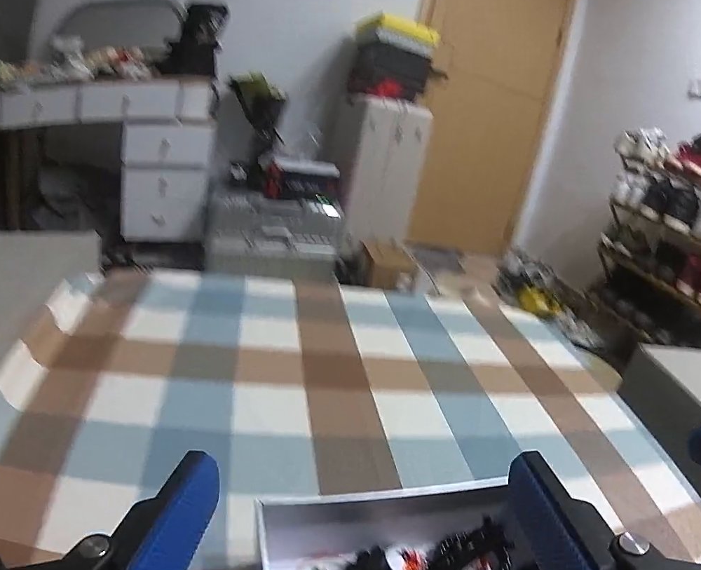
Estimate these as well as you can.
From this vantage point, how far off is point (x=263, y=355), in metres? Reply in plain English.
Measured from the camera, point (x=263, y=355) is 0.42 m away.
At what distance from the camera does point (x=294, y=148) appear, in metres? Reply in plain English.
The estimated depth of point (x=294, y=148) from the camera is 1.72 m.
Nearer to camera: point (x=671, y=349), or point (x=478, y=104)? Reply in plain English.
In the comparison between point (x=671, y=349) and point (x=478, y=104), the closer to the camera is point (x=671, y=349).
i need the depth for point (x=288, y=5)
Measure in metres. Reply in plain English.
Along the camera's viewing axis, point (x=288, y=5) is 1.70 m out.
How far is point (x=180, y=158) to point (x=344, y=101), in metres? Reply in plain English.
As the crow flies, point (x=180, y=158) to point (x=344, y=101) is 0.76 m.
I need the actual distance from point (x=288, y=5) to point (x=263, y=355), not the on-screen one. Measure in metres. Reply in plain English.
In the real scene, point (x=288, y=5) and point (x=263, y=355) are separated by 1.90 m, point to point.
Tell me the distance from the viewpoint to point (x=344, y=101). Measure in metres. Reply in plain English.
The range from the camera to point (x=344, y=101) is 1.81 m.
